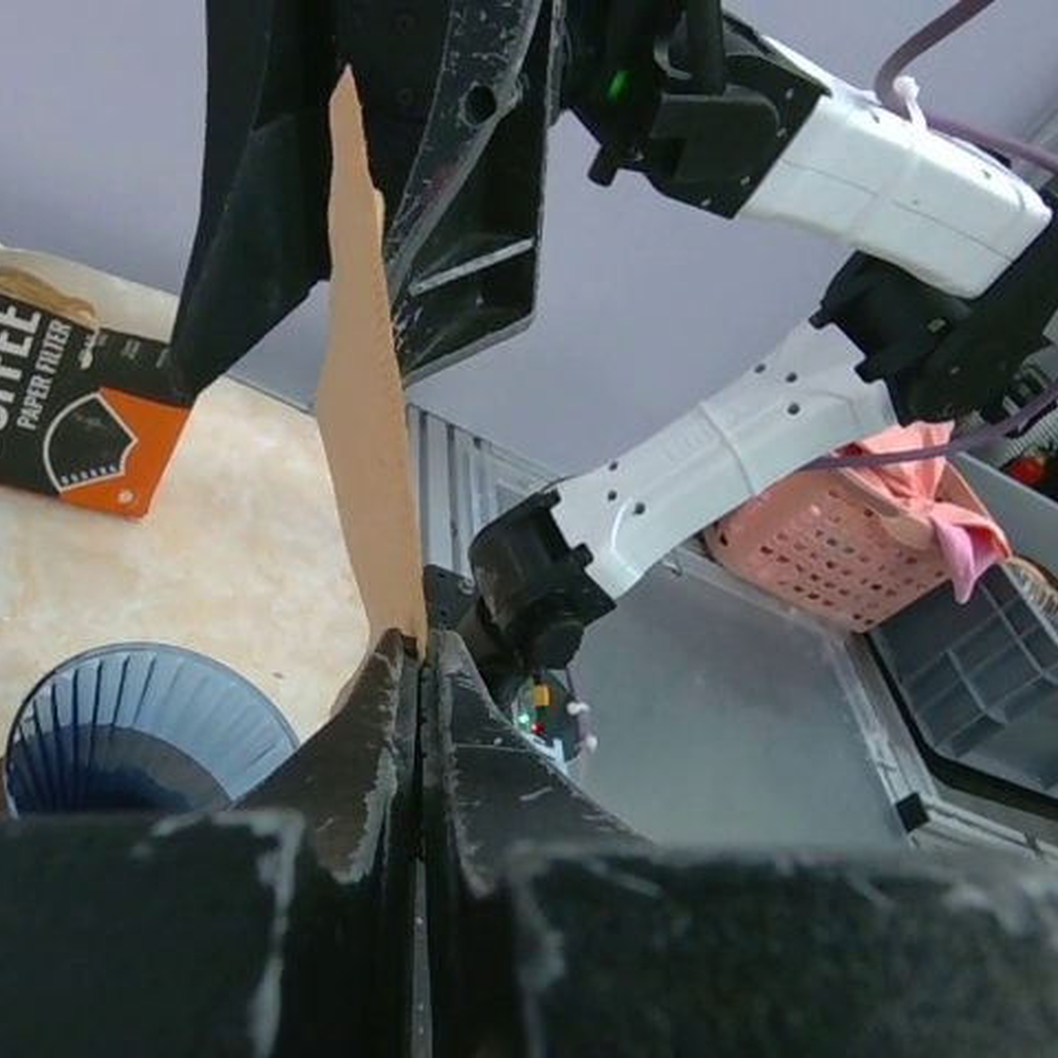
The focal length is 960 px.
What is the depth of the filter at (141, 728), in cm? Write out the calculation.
Actual size: about 8.6 cm
Opposite edges: (11, 730), (288, 726)
Apparent size = sqrt((288 - 11)^2 + (730 - 726)^2) = 277 px
Distance from the camera = focal length * actual size / apparent size = 960 * 8.6 / 277 = 29.8 cm
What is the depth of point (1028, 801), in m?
1.018
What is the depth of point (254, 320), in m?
0.261
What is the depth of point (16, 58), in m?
0.696
